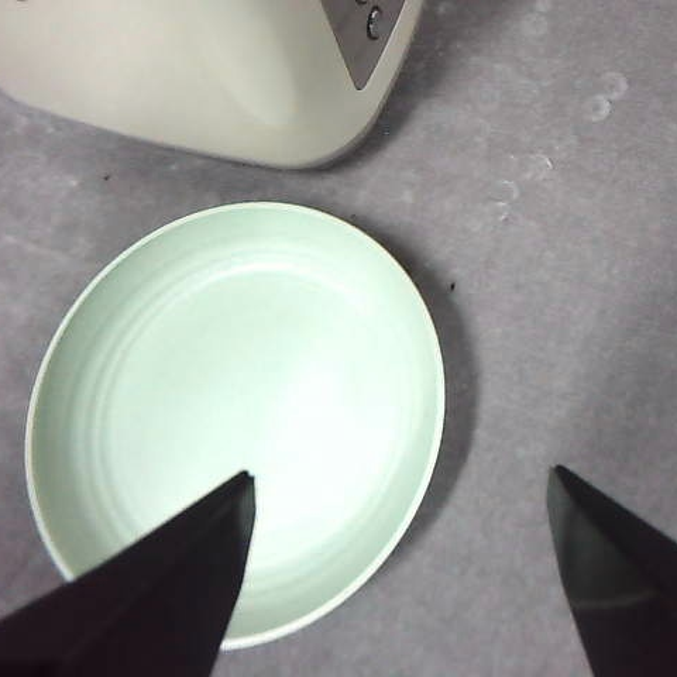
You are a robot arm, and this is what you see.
If this photo were mirrored horizontally, on which side of the gripper would the toaster appear, right or left? right
To open up the sideways distance to the toaster, should the arm shift left or right as seen by the wrist camera? right
